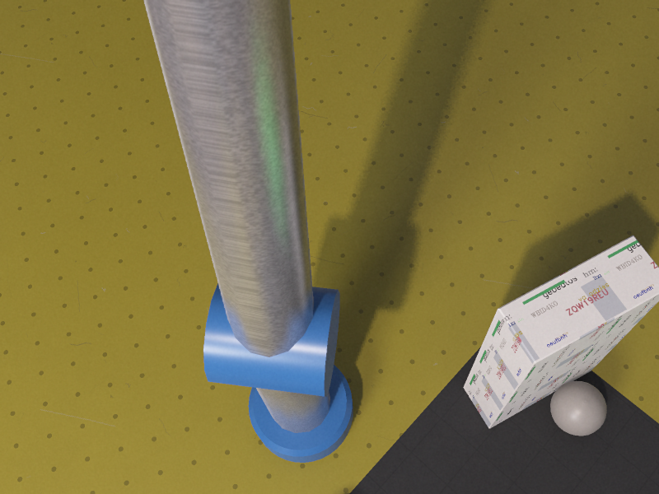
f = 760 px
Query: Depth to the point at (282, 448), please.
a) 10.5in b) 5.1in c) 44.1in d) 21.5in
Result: d) 21.5in
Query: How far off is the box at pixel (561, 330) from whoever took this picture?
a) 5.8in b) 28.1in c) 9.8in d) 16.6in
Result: d) 16.6in
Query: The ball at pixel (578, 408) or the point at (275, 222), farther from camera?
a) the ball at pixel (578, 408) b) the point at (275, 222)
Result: a) the ball at pixel (578, 408)
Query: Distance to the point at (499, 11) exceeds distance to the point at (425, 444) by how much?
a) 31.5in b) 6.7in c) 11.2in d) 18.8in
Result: b) 6.7in
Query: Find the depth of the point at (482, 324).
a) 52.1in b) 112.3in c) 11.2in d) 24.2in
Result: d) 24.2in
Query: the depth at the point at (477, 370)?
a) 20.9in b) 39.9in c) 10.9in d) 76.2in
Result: a) 20.9in
